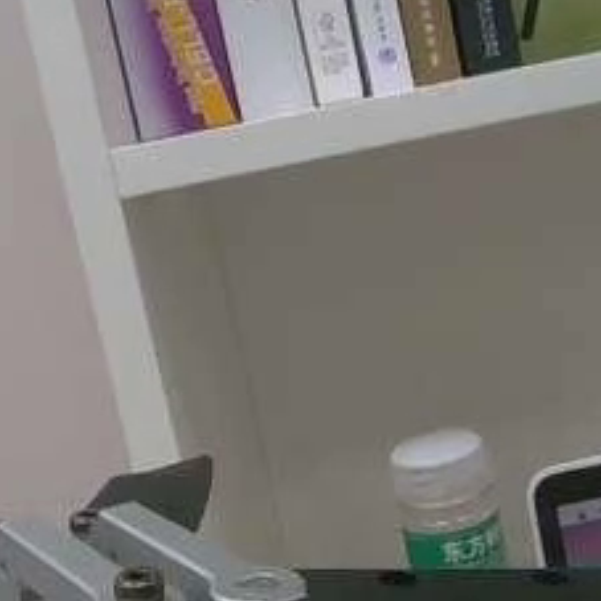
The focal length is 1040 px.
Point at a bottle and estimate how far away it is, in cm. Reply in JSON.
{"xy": [443, 477], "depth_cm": 40.7}
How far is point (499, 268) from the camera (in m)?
0.626
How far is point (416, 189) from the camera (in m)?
0.618
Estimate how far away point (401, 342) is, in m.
0.627
